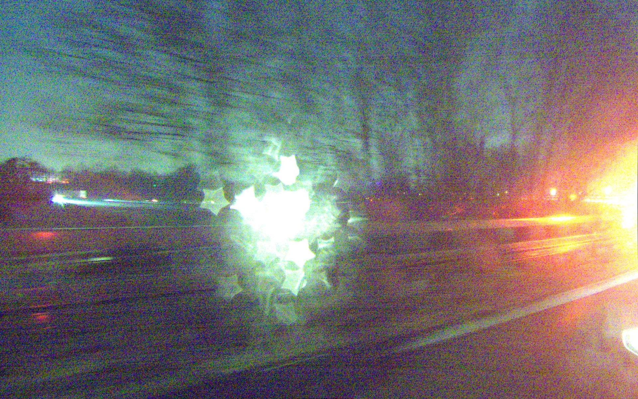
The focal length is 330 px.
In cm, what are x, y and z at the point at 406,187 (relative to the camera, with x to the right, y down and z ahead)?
(348, -57, 1339)

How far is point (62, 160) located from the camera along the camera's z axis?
25.9 feet

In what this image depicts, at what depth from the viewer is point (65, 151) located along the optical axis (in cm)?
662

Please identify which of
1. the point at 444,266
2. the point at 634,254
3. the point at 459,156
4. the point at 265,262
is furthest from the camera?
the point at 265,262

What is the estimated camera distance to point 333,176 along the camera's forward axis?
10078 millimetres

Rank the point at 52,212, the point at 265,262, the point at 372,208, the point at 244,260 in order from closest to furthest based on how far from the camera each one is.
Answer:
1. the point at 52,212
2. the point at 265,262
3. the point at 244,260
4. the point at 372,208

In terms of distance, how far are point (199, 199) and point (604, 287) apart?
1025 centimetres

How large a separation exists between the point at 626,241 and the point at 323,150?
10.7 metres

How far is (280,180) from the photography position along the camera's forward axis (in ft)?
45.8

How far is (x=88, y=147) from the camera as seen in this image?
8094 mm

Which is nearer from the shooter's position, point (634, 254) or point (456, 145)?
point (634, 254)

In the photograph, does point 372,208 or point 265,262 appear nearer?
point 265,262

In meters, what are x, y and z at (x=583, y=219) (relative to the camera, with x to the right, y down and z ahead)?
(7.13, 0.46, 8.89)

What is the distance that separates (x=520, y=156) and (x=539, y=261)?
12.1 m

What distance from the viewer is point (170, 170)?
10.2m

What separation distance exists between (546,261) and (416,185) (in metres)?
8.41

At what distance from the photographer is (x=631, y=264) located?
770cm

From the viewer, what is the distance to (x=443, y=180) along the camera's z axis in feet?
41.7

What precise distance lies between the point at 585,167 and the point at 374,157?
85.8 feet

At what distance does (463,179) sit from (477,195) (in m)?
21.4

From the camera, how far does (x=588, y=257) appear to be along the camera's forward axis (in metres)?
8.18

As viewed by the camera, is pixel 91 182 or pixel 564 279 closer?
pixel 564 279

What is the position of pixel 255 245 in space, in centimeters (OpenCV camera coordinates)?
(-79, 50, 389)
